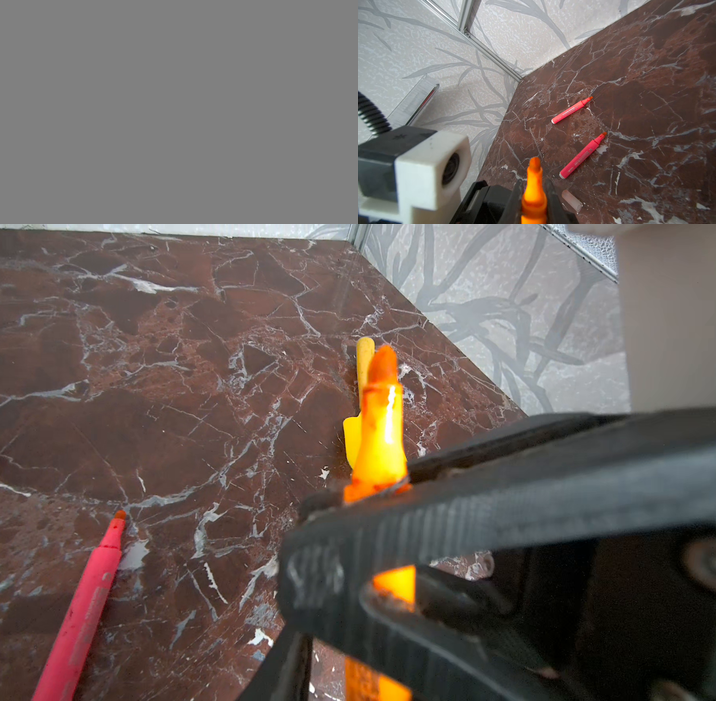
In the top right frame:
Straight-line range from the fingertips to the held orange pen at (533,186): 2.5 centimetres.
